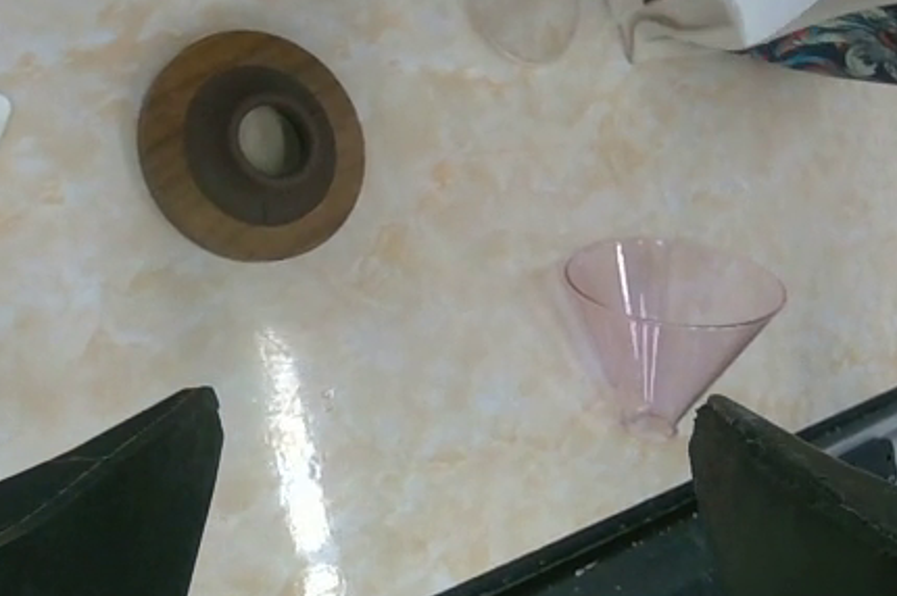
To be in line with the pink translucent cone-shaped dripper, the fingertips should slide 0.18 m right.
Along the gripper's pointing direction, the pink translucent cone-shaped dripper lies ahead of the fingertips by 0.27 m.
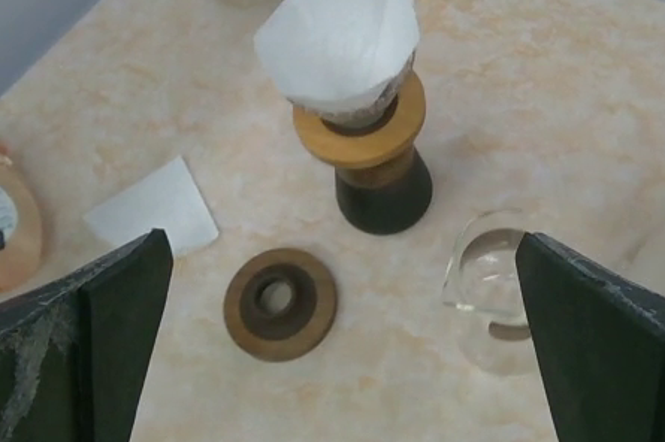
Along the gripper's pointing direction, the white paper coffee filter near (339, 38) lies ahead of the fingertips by 0.22 m.
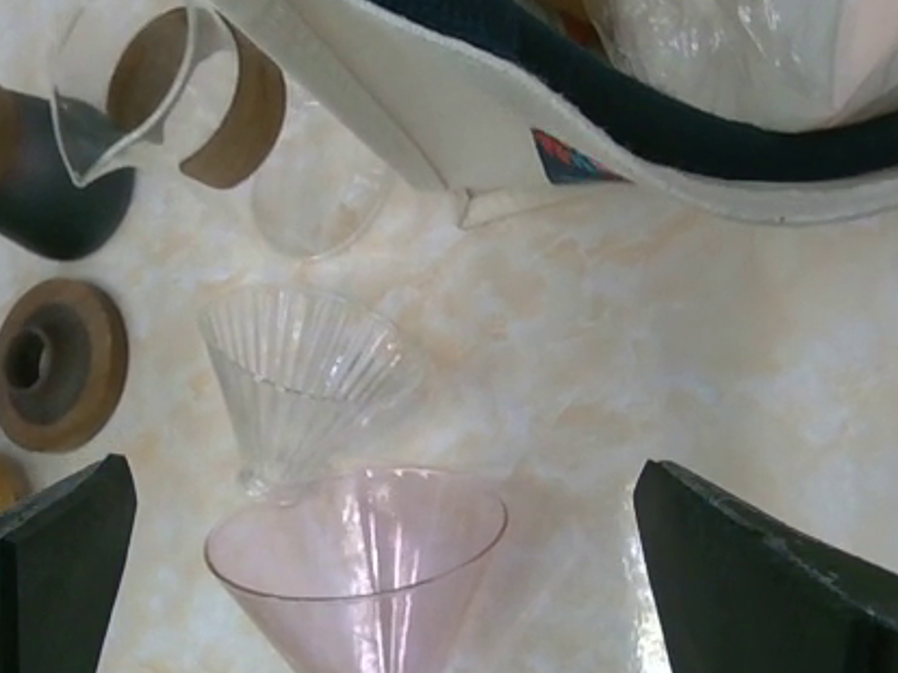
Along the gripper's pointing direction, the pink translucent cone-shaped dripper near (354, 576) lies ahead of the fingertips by 0.09 m.
